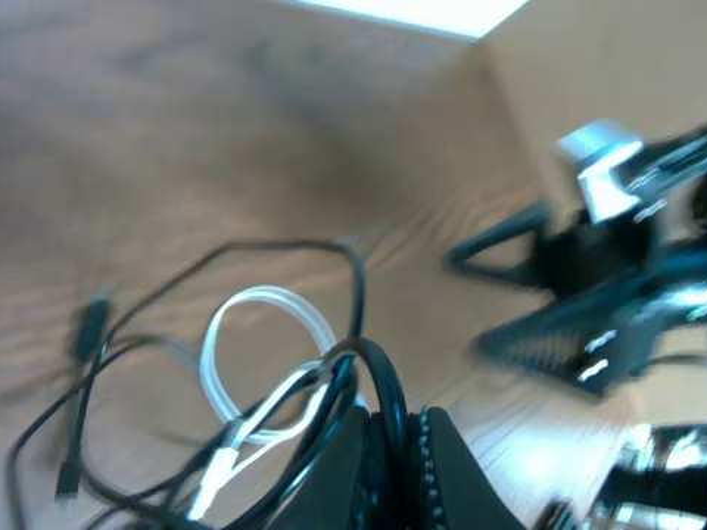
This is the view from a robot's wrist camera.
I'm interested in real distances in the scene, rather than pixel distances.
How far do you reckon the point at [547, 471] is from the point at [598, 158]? Around 0.560 m.
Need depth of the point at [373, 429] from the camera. 0.086 m from the camera.
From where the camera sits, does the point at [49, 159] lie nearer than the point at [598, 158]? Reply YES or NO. NO
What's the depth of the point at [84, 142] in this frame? Roughly 0.393 m.
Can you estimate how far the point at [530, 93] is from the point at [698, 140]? About 0.671 m.
